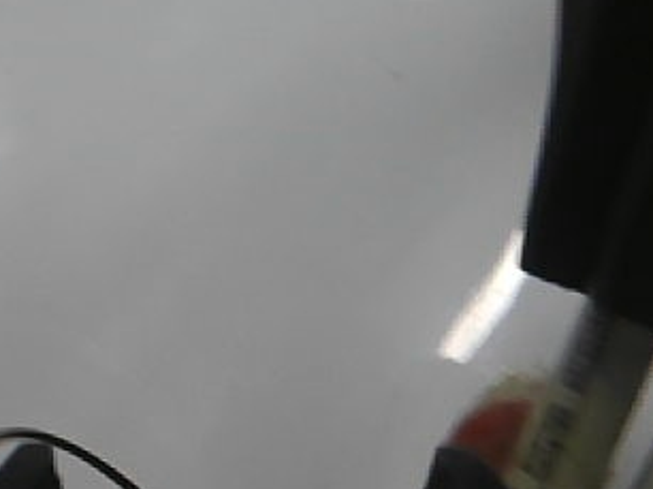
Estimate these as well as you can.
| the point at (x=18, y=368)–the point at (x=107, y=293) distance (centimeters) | 3.4 |
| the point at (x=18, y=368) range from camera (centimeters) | 26.9 |
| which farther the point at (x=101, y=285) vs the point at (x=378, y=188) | point at (x=378, y=188) |
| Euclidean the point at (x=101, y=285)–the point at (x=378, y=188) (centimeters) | 9.9 |
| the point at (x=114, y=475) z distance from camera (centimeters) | 26.1 |
